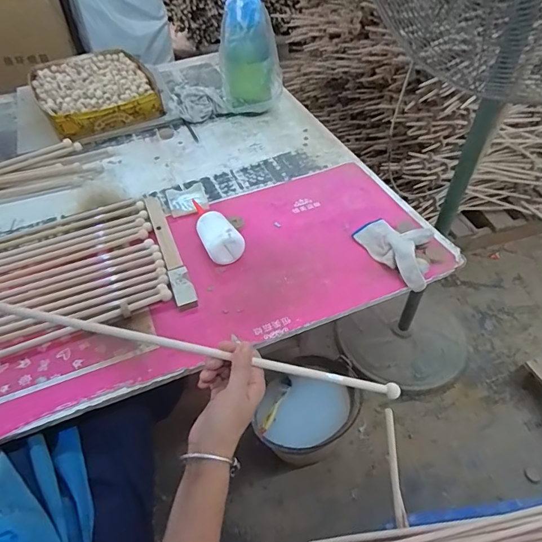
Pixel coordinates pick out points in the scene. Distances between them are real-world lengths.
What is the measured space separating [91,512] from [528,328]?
4.504 feet

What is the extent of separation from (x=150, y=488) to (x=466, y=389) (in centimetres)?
96.9

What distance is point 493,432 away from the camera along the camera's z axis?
3.758 ft

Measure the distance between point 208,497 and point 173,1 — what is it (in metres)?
2.662

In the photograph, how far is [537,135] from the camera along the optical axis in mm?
1511

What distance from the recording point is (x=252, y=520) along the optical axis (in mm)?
1019

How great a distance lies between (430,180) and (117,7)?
1969mm

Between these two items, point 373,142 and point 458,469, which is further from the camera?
point 373,142

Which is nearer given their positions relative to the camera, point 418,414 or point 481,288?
point 418,414

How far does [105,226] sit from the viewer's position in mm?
790

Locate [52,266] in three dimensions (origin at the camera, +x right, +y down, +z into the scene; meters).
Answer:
(-0.374, -0.008, 0.720)

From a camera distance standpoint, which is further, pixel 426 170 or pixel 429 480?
pixel 426 170

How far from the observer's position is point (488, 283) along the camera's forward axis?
150.1 cm

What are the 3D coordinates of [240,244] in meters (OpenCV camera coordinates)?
(-0.052, -0.045, 0.707)

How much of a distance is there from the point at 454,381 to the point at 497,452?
0.682ft

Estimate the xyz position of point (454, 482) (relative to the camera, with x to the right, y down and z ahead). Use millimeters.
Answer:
(468, 540, 1072)

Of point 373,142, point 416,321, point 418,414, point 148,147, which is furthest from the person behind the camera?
point 373,142

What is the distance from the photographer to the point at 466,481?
3.512 ft

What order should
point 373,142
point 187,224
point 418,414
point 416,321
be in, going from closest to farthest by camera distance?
point 187,224 → point 418,414 → point 416,321 → point 373,142

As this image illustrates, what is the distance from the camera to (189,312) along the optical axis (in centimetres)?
65.8

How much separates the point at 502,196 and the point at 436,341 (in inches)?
27.61

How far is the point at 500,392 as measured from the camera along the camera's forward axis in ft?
4.017

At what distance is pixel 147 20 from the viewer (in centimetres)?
230.8
